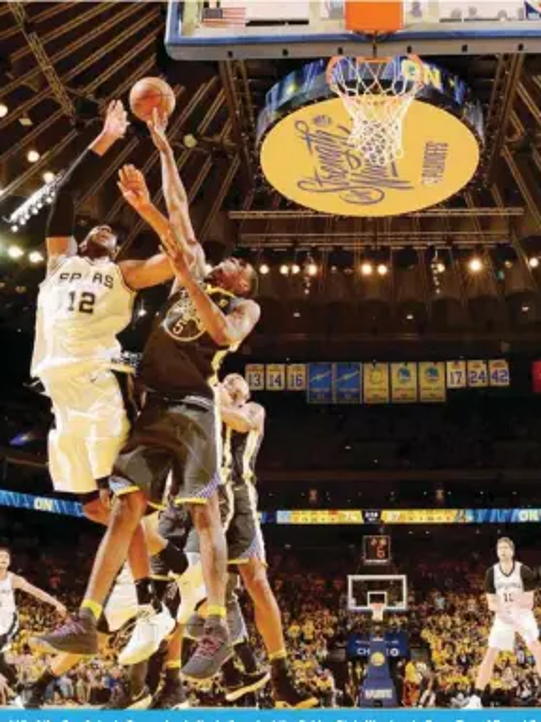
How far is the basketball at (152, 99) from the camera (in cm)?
510.9
